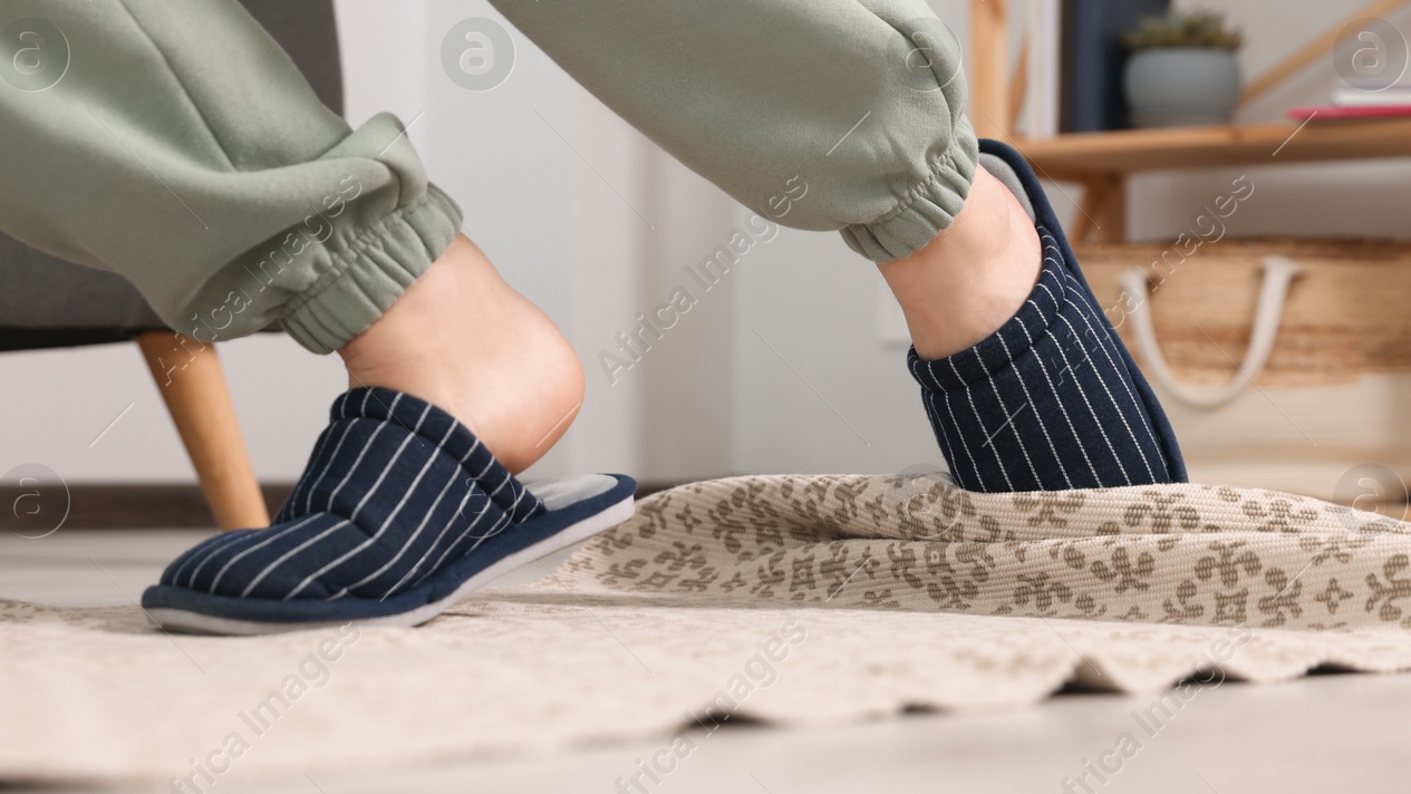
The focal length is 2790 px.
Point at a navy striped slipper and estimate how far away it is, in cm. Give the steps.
Position in the image: (383, 528)
Opposite edges: (144, 596), (632, 481)
Size in pixels = √((632 - 144)² + (596 - 481)²) = 501 px
Actual size ≈ 25.2 cm
Distance from the camera = focal length · actual size / size in pixels = 2790 · 25.2 / 501 = 140.3 cm
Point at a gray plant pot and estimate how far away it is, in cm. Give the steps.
Position in the image: (1180, 87)
Opposite edges: (1123, 88), (1239, 84)
Size in pixels = √((1239 - 1123)² + (88 - 84)²) = 116 px
Actual size ≈ 11.5 cm
Distance from the camera = focal length · actual size / size in pixels = 2790 · 11.5 / 116 = 276.6 cm
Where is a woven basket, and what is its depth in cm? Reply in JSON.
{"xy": [1284, 356], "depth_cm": 259.3}
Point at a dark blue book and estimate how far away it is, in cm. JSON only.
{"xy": [1103, 28], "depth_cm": 280.3}
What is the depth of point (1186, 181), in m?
3.006
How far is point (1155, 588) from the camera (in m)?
1.443
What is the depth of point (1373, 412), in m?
2.558
